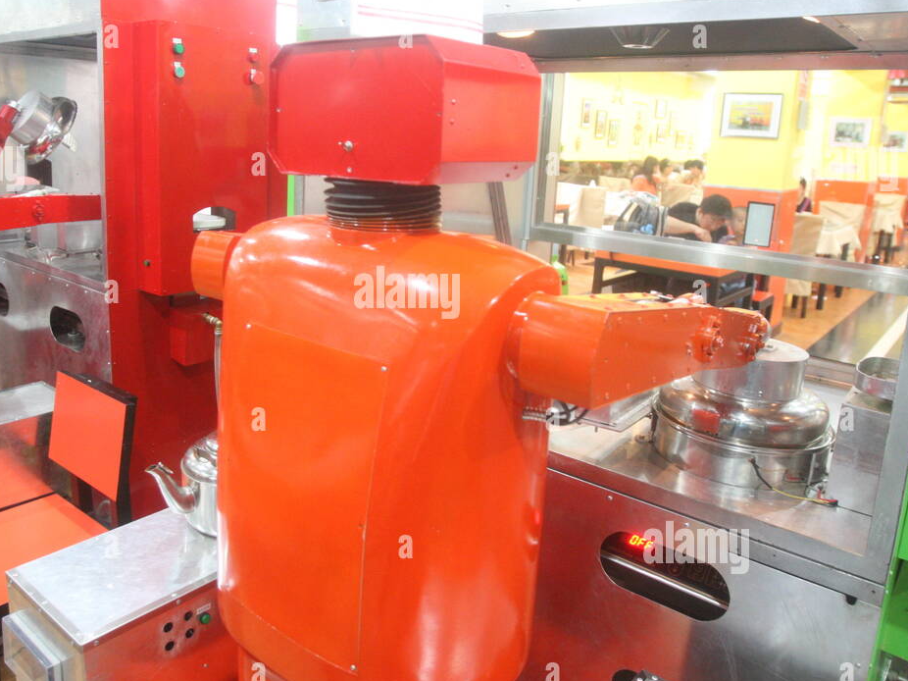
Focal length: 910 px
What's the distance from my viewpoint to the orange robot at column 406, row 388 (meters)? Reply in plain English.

From the viewpoint of this photo, the orange robot at column 406, row 388 is 1.41 m away.

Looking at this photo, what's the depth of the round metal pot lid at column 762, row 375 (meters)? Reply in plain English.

The distance from the camera to the round metal pot lid at column 762, row 375 is 1.95 m.

